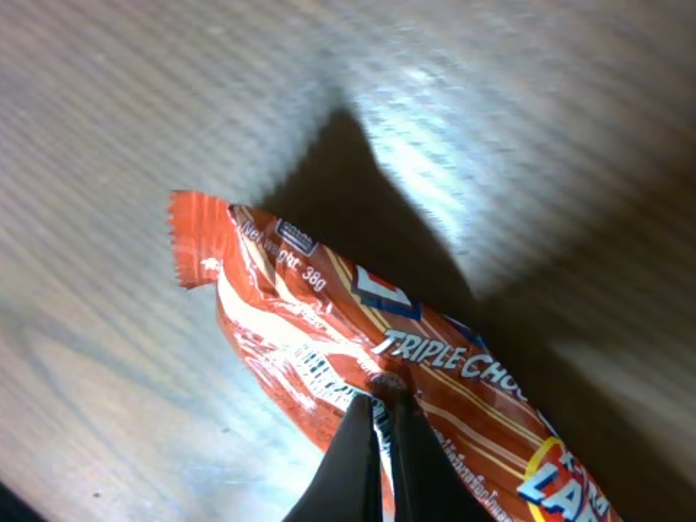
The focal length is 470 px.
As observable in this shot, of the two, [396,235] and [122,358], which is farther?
[122,358]

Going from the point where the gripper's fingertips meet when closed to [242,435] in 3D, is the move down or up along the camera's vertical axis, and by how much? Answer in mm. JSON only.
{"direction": "down", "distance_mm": 23}

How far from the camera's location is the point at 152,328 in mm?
153

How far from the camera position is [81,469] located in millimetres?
230

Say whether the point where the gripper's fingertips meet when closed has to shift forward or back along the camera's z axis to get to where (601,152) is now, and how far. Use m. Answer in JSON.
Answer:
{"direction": "back", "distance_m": 0.019}

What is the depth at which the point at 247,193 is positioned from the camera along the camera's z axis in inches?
4.43

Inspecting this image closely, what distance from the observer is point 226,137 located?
0.354 feet

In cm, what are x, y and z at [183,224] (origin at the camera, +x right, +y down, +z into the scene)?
(-4.1, -0.9, 11.9)

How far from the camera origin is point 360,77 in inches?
3.49

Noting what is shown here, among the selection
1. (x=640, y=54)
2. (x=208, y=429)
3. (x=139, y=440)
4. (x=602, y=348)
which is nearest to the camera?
(x=640, y=54)

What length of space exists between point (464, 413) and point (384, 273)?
0.111 feet

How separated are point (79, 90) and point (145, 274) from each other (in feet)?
0.172

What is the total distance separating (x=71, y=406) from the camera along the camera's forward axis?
0.669 ft

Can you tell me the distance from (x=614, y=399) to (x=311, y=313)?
2.53 inches

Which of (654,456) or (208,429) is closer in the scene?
(654,456)

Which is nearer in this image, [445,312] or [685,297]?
[685,297]

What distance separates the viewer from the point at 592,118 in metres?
0.074

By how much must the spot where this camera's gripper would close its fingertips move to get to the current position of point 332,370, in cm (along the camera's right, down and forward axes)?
(-0.8, -1.2, 0.2)

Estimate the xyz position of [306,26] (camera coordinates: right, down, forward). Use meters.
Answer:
(-0.008, -0.044, 0.089)

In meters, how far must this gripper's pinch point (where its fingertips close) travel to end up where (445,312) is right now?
0.029

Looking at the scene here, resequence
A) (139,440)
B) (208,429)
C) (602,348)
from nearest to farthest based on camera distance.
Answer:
(602,348) < (208,429) < (139,440)

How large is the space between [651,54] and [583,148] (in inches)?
0.64

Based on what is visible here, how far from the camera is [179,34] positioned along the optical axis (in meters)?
0.102

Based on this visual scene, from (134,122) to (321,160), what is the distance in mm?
52

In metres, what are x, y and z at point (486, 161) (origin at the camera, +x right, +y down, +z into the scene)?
(0.025, -0.018, 0.085)

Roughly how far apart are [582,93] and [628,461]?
3.07 inches

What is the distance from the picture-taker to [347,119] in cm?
9.3
